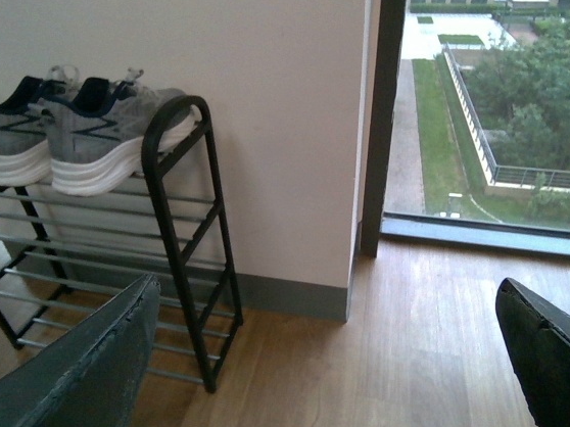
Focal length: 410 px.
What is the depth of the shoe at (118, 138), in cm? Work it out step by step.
Real size ≈ 12.9 cm
Endpoints: (104, 78), (127, 177)
Size in pixels = √((127 - 104)² + (177 - 78)²) = 102 px
Depth = focal length × real size / size in pixels = 410 × 12.9 / 102 = 51.9 cm
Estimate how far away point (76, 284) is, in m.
0.95
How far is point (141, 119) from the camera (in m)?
0.52
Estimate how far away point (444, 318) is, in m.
0.93
